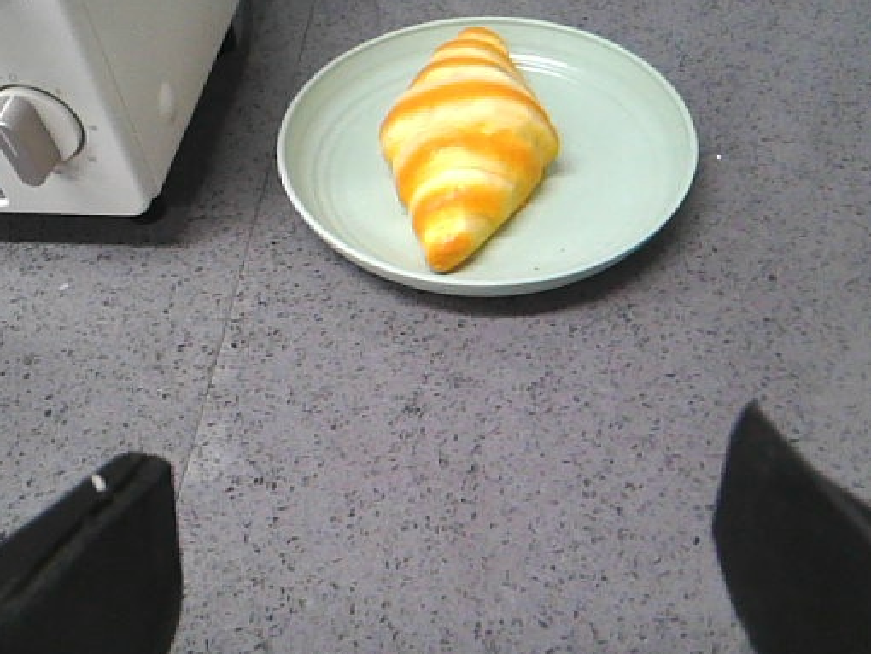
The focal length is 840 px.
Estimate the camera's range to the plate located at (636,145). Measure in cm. 41.5 cm
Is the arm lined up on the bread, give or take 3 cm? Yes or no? Yes
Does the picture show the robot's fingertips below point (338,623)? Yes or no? No
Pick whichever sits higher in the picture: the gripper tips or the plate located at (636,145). The plate located at (636,145)
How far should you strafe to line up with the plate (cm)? Right: 9.9 cm
